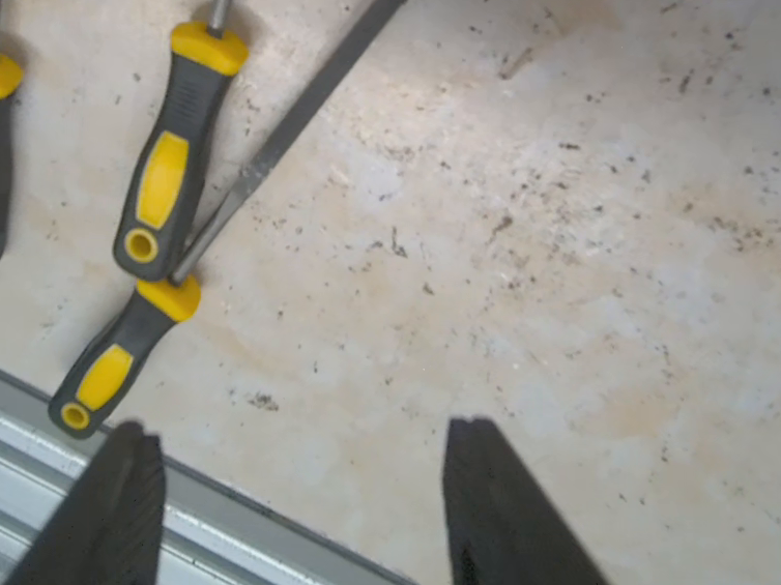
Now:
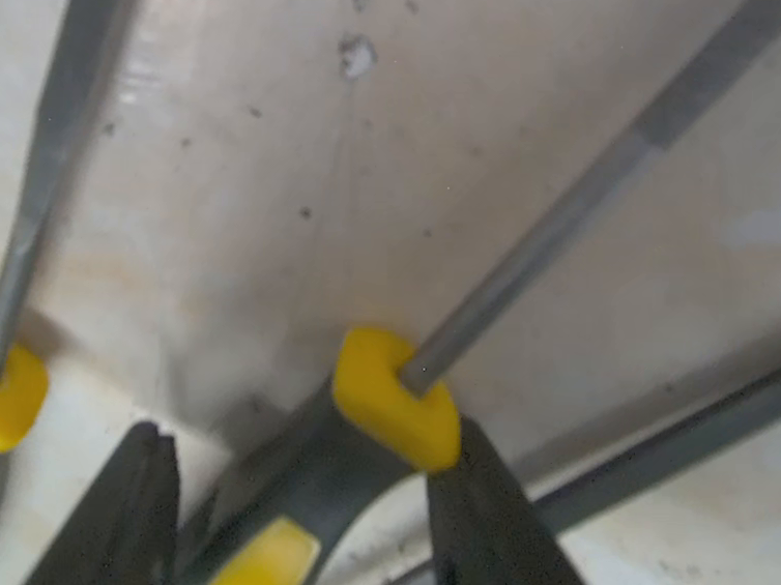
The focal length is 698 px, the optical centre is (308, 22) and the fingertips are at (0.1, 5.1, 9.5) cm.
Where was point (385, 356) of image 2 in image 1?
[195, 18]
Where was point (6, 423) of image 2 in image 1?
[0, 82]
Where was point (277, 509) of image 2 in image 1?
[159, 130]
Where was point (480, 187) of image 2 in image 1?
out of view
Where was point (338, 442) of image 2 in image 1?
[183, 73]
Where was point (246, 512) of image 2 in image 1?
[145, 146]
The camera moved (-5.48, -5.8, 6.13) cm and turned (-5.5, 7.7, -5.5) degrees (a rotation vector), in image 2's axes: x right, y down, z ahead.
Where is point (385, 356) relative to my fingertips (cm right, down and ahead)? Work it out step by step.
In image 1: (195, 18)
Lens distortion: small
With the camera's turn undone = (195, 18) rotated by (5.5, -7.7, 5.5) degrees = (99, -66)
Parallax in y = -66 - 356 = -422 px
Pixels from centre = -66 - 22 = -88 px
Depth = (focal length × move down - pixels from centre × move ahead) / parallax = (698 × (-5.8) - (-88) × 6.13) / (-422) = (-4048.4 - (-539.44)) / (-422) = -3508.96 / (-422) = 8.3 cm
Right of the camera ≈ 0.9 cm
Down from the camera ≈ 3.7 cm
From the fingertips = (right, down, depth) - fingertips = (0.9, 3.7, 8.3) - (0.1, 5.1, 9.5) = (0.8, -1.4, -1.2) cm
Between the fingers? maybe
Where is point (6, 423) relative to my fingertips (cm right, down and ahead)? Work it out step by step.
In image 1: (0, 82)
Lens distortion: small
With the camera's turn undone = (0, 82) rotated by (5.5, -7.7, 5.5) degrees = (-121, -20)
Parallax in y = -20 - 423 = -443 px
Pixels from centre = -20 - 22 = -42 px
Depth = (focal length × move down - pixels from centre × move ahead) / parallax = (698 × (-5.8) - (-42) × 6.13) / (-443) = (-4048.4 - (-257.46)) / (-443) = -3790.94 / (-443) = 8.6 cm
Right of the camera ≈ -3.7 cm
Down from the camera ≈ 4.6 cm
From the fingertips = (right, down, depth) - fingertips = (-3.7, 4.6, 8.6) - (0.1, 5.1, 9.5) = (-3.8, -0.5, -0.9) cm
Between the fingers? maybe
